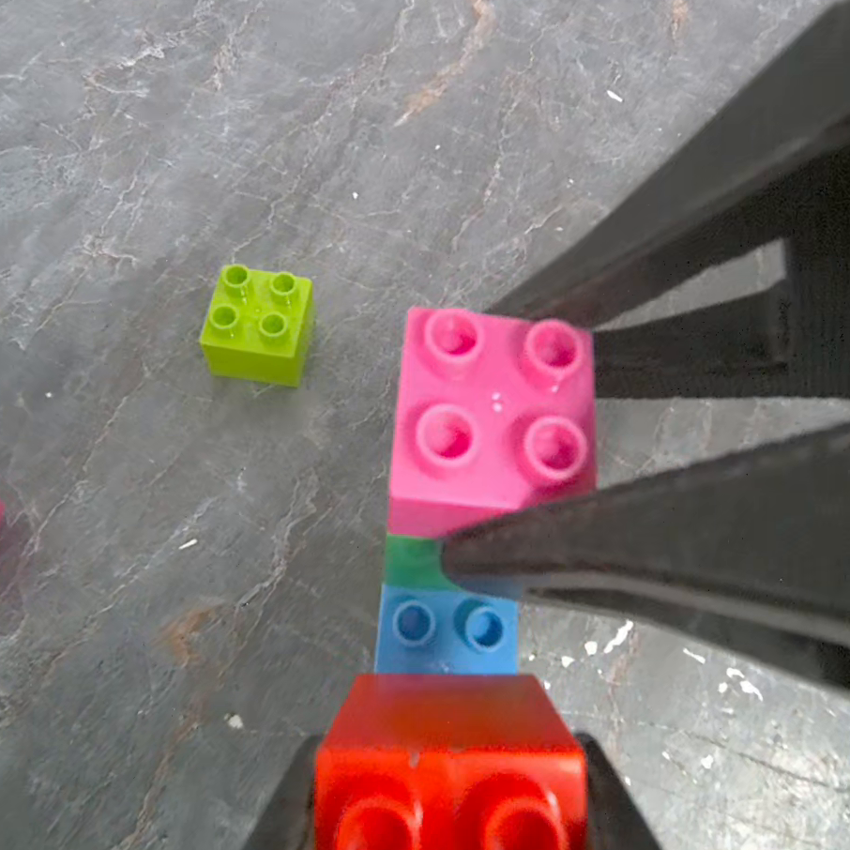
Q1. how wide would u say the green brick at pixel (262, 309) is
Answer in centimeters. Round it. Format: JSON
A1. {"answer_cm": 3}

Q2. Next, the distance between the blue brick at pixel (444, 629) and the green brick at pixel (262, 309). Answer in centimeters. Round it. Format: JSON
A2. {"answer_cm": 13}

